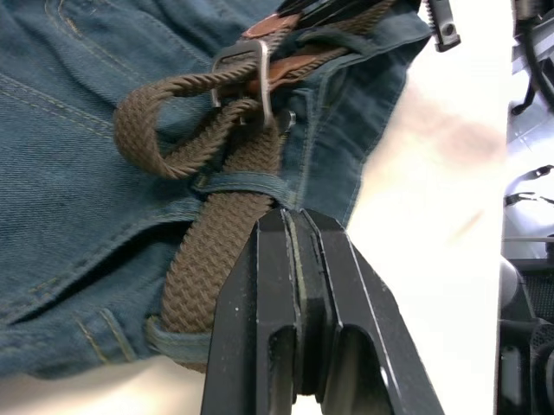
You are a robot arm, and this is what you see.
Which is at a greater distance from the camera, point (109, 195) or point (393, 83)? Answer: The farther one is point (393, 83).
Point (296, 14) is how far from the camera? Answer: It's roughly 18.3 centimetres from the lens.
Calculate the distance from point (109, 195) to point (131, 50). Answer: They're about 10.9 centimetres apart.
